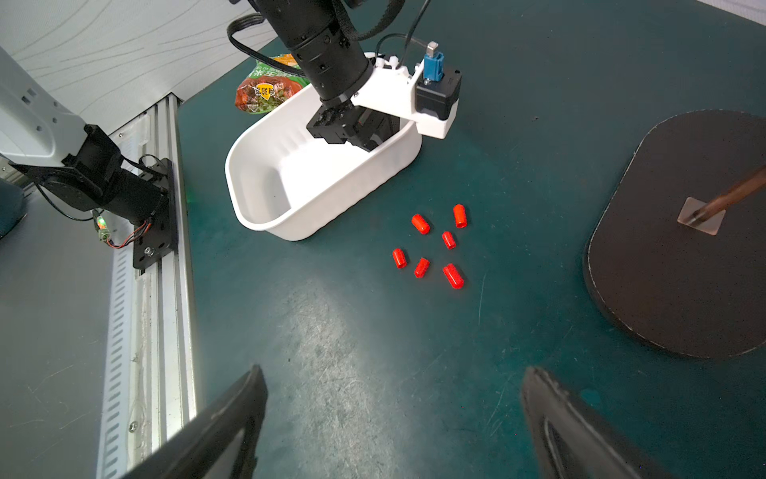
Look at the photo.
Fingertips to the white storage box at column 296, row 180, what's the distance (inches)? A rough figure will do. Answer: 14
